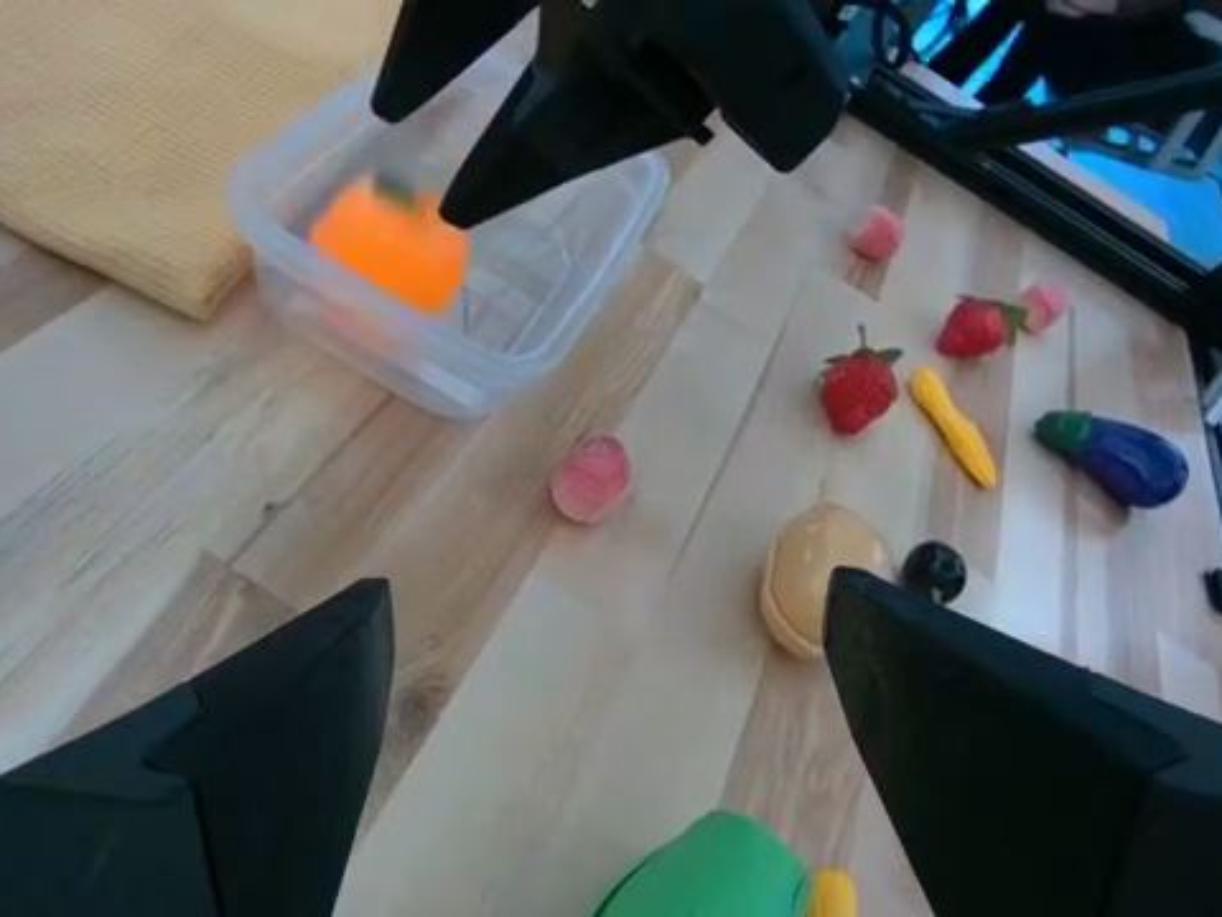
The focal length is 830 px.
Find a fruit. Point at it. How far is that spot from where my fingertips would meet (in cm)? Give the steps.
Where the fingertips would meet: pixel (606, 612), depth ~ 11.0 cm
Fruit: pixel (388, 248), depth ~ 27.3 cm
Forward = object depth - fingertip depth = 27.3 - 11.0 = 16.3 cm
Right of the fingertips ~ -5.7 cm
Down from the fingertips ~ -9.2 cm
Straight-line distance = sqrt(forward**2 + right**2 + down**2) = sqrt(16.3**2 + (-5.7)**2 + (-9.2)**2) = 19.6 cm
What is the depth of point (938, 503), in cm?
38.0
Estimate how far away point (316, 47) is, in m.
0.340
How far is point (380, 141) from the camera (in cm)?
33.9
